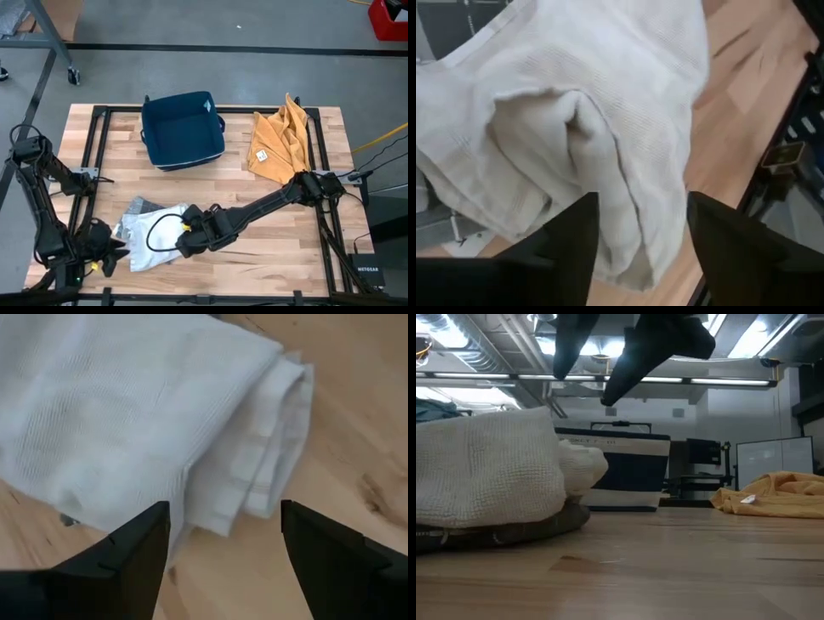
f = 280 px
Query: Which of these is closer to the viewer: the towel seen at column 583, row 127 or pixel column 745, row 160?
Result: towel seen at column 583, row 127
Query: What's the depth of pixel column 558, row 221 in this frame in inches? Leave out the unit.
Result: 3.0
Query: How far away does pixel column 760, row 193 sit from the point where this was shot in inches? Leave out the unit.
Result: 13.5
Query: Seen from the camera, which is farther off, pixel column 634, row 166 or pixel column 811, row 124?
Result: pixel column 811, row 124
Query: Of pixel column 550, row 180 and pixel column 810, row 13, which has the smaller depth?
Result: pixel column 550, row 180
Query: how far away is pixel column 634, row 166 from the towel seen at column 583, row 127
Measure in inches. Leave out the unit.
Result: 1.4
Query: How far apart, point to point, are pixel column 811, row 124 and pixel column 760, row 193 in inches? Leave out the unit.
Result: 19.3
